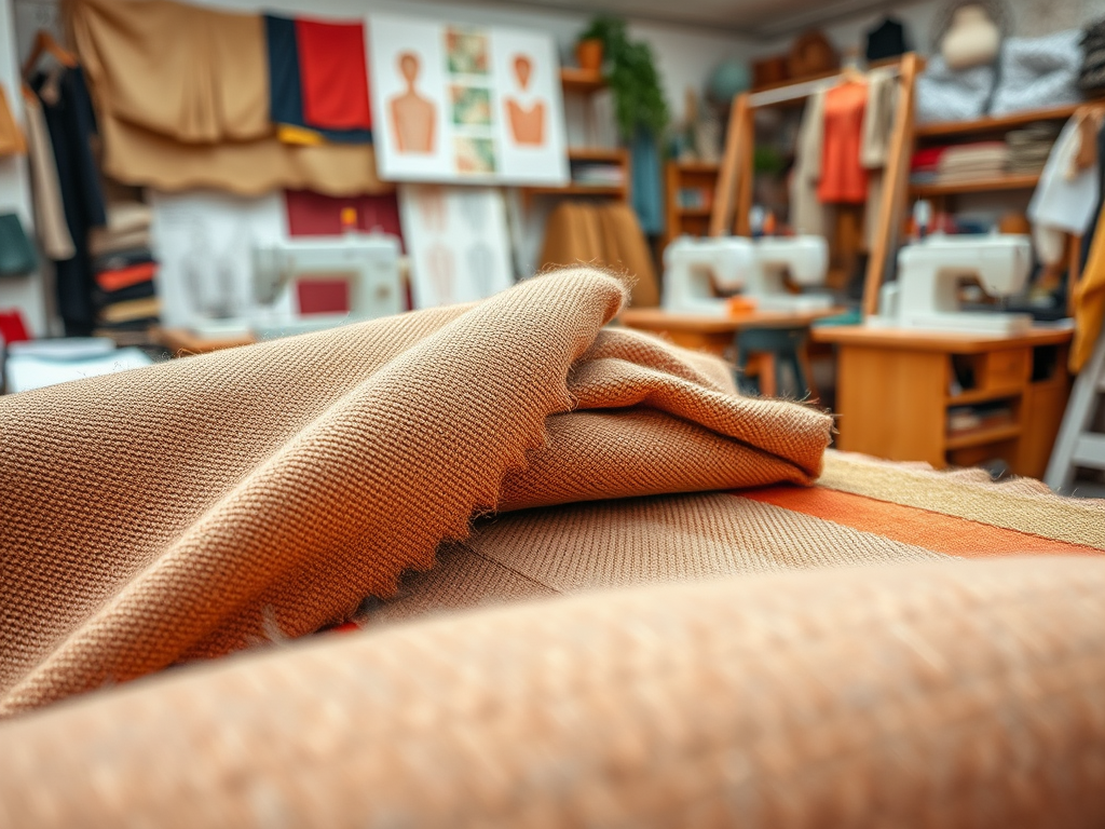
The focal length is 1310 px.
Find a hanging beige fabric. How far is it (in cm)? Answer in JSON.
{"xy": [236, 164], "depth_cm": 476.9}
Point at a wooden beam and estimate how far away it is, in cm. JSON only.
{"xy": [891, 186], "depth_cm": 468.5}
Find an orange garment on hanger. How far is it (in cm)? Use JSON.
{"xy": [843, 146], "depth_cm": 491.1}
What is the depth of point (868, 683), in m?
1.681
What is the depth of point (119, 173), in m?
4.509
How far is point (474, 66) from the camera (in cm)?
515.3
